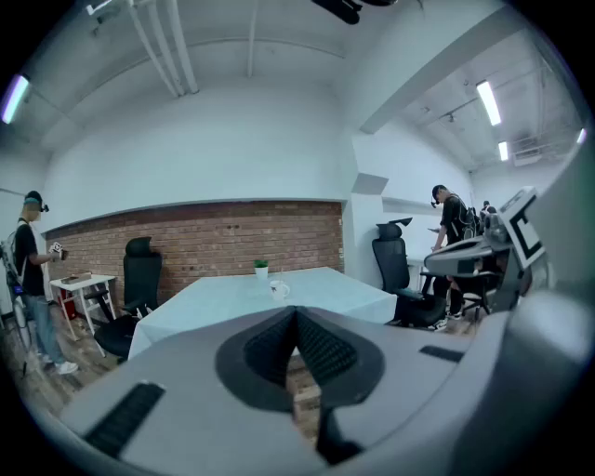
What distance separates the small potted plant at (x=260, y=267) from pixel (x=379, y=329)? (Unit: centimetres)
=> They're about 107 cm apart.
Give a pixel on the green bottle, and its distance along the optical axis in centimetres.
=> I don't see a green bottle.
